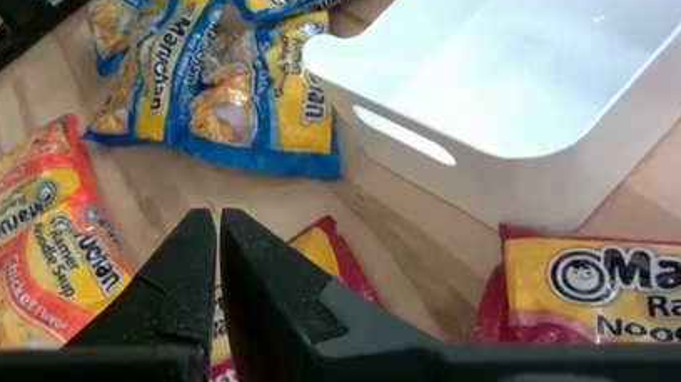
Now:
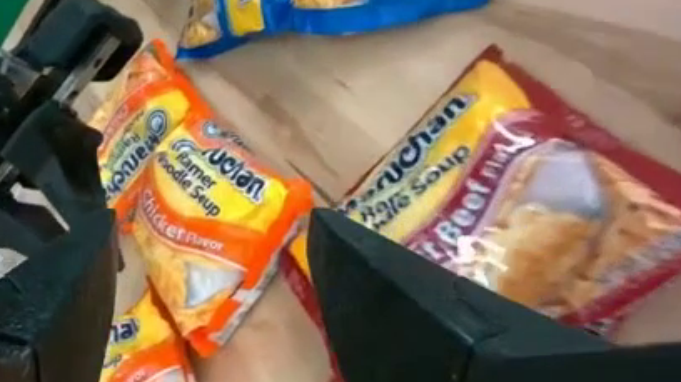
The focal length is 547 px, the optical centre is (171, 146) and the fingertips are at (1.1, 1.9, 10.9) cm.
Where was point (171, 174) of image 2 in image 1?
[41, 246]
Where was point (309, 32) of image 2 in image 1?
[197, 157]
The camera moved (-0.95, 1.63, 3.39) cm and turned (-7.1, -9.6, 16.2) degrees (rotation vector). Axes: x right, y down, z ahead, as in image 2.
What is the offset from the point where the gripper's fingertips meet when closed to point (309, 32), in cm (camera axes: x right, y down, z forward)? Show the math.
In image 1: (197, 157)
Lens distortion: small
With the camera's turn undone = (197, 157) rotated by (7.1, 9.6, -16.2) degrees = (282, 68)
Shift in y = 68 - 32 = 36 px
Pixels from centre = 68 - 146 = -78 px
Depth = (focal length * move down - pixels from centre * move ahead) / shift = (547 * 1.63 - (-78) * 3.39) / 36 = (891.61 - (-264.42)) / 36 = 1156.03 / 36 = 32.1 cm
Right of the camera = (x - centre x) * depth / focal length = (309 - 171) * 32.1 / 547 = 8.1 cm
Down from the camera = (y - centre y) * depth / focal length = (32 - 146) * 32.1 / 547 = -6.7 cm
From the fingertips = (right, down, depth) - fingertips = (8.1, -6.7, 32.1) - (1.1, 1.9, 10.9) = (7.0, -8.6, 21.2) cm
Between the fingers? no
